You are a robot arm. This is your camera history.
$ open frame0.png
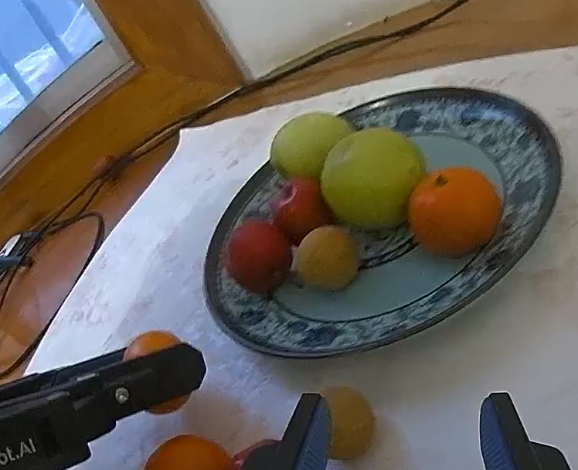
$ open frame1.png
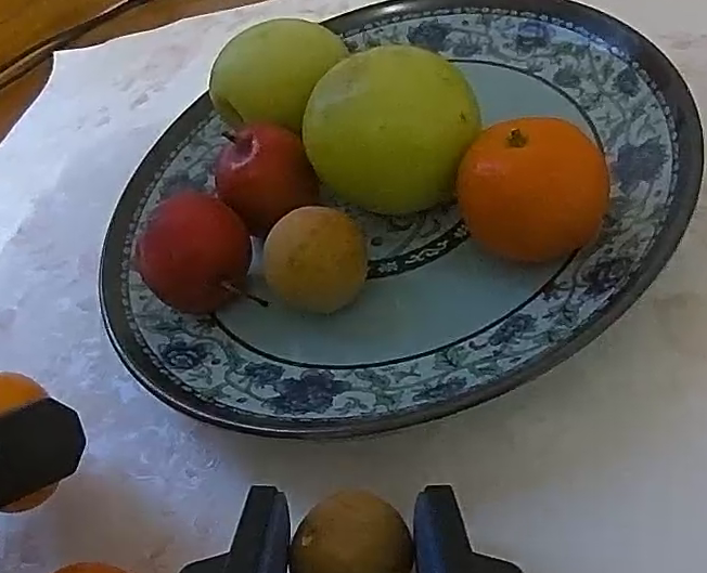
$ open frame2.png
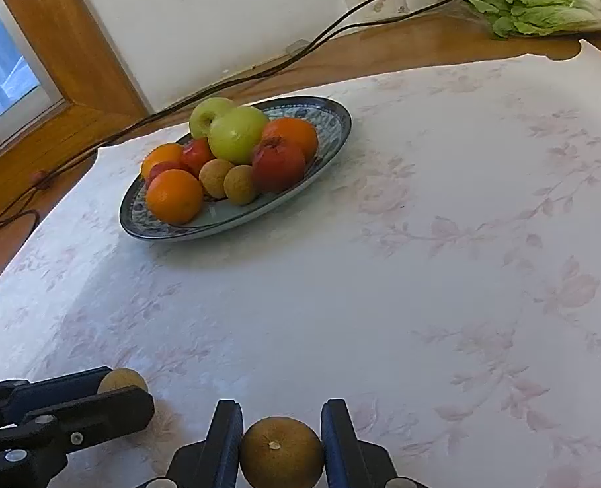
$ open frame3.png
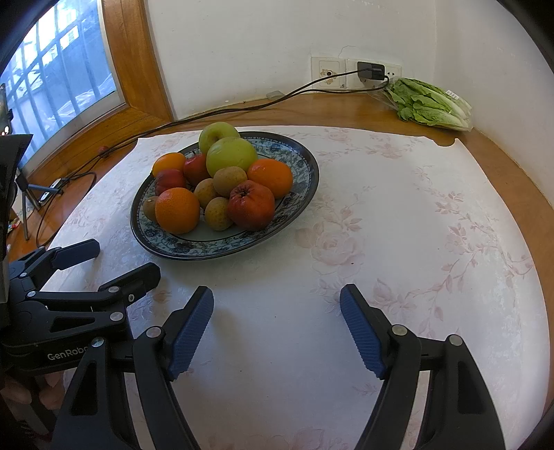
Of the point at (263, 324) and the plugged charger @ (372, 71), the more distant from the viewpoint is the plugged charger @ (372, 71).
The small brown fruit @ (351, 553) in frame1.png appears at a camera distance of 11.3 cm.
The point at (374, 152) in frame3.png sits 22.2 cm from the camera.
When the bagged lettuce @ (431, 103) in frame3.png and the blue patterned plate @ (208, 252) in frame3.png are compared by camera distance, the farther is the bagged lettuce.
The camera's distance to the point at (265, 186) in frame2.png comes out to 22.9 cm.
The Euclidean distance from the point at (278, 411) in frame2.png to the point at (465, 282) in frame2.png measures 9.3 cm.
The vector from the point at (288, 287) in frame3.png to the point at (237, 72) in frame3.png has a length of 46.5 cm.
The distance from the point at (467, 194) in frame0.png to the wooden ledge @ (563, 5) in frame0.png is 29.4 cm.
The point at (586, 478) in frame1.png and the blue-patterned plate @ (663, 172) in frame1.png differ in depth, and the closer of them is the point at (586, 478) in frame1.png.
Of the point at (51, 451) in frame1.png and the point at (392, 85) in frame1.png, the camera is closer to the point at (51, 451) in frame1.png.
